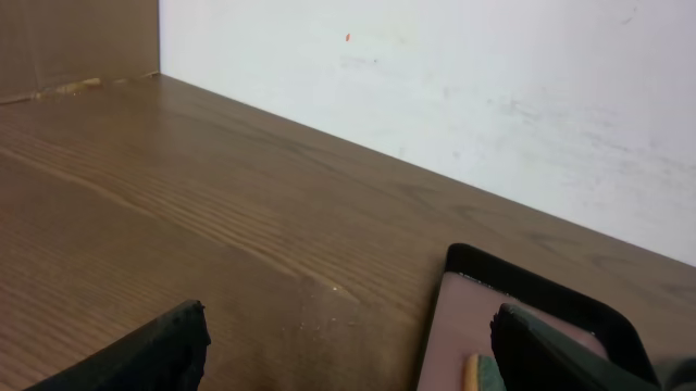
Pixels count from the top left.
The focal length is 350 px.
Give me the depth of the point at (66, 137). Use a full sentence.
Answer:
In camera coordinates, the point at (66, 137) has a depth of 16.9 in.
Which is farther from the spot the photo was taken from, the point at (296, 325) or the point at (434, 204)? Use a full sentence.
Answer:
In this photo, of the point at (296, 325) and the point at (434, 204), the more distant one is the point at (434, 204).
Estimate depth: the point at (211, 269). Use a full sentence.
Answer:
The camera depth at the point at (211, 269) is 12.5 in.
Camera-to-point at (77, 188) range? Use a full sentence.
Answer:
The distance from the camera to the point at (77, 188) is 14.2 in.
